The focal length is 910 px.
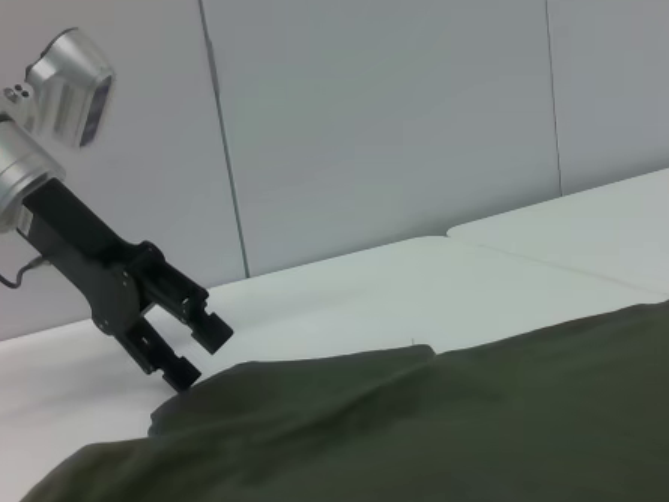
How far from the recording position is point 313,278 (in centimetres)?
85.0

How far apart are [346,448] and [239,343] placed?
240mm

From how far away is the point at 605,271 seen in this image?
0.73m

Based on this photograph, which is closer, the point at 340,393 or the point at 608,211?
the point at 340,393

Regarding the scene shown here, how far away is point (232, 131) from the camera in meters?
0.85

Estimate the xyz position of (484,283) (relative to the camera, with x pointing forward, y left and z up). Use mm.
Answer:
(753, -125, -27)

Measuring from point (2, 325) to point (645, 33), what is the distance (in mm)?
759

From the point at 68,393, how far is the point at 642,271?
444 millimetres

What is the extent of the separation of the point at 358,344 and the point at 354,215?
288 mm

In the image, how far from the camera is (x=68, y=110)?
65.1cm

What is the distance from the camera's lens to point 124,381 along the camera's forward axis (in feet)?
2.15

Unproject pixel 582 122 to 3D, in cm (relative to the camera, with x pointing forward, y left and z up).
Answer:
(103.3, -28.4, 14.7)

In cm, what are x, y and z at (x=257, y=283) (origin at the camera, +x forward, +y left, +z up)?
(86.1, 7.2, -3.0)

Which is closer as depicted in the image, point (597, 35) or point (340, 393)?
point (340, 393)

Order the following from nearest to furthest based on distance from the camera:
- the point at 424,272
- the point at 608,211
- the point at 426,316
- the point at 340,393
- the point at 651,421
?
1. the point at 651,421
2. the point at 340,393
3. the point at 426,316
4. the point at 424,272
5. the point at 608,211

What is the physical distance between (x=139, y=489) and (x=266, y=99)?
0.48 m

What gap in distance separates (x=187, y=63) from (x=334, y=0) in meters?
0.16

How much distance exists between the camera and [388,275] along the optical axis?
0.82 meters

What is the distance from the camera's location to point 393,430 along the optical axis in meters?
0.48

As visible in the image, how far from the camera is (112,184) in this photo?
2.682 ft

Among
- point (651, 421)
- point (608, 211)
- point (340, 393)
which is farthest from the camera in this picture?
point (608, 211)

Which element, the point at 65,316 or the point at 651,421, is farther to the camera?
the point at 65,316

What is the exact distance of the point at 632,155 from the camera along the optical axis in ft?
3.52
